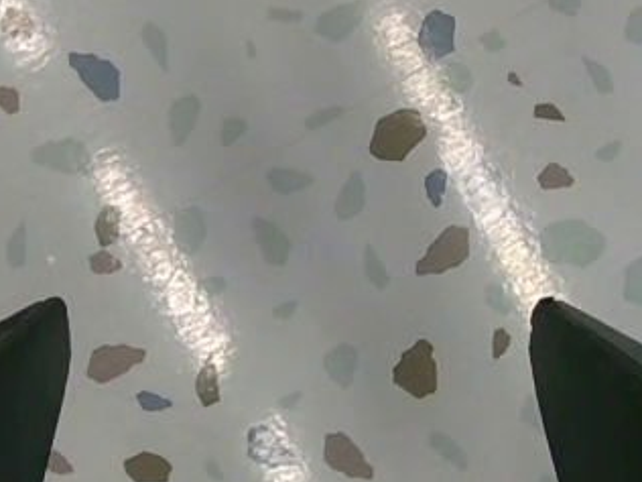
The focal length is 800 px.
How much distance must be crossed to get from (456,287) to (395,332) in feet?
0.081

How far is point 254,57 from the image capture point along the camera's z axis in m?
0.249

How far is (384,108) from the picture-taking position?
25.1 centimetres

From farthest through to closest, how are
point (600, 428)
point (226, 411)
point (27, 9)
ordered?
point (226, 411) > point (27, 9) > point (600, 428)

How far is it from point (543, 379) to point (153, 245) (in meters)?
0.151

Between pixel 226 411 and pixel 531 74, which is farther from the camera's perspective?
pixel 226 411

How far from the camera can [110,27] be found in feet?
0.811

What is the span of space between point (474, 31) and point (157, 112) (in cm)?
10.2

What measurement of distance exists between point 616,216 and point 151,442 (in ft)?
0.559

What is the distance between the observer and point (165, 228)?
25.8cm

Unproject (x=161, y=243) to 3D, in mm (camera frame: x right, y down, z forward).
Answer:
(-52, 1, 259)

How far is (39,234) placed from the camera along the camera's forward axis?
0.850 ft

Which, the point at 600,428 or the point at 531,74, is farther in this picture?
the point at 531,74

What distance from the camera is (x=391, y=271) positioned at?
260 millimetres

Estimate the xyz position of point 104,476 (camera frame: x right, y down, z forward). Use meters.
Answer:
(-0.074, 0.081, 0.274)

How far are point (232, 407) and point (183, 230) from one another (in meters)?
0.062

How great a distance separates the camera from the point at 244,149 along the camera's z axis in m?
0.254

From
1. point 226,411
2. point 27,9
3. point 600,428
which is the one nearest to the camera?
point 600,428

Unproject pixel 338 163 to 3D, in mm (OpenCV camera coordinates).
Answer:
(5, -25, 254)

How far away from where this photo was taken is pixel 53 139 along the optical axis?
0.254 meters

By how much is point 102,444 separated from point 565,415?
0.185 metres

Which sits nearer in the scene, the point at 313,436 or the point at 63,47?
the point at 63,47

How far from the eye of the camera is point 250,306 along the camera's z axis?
0.263m
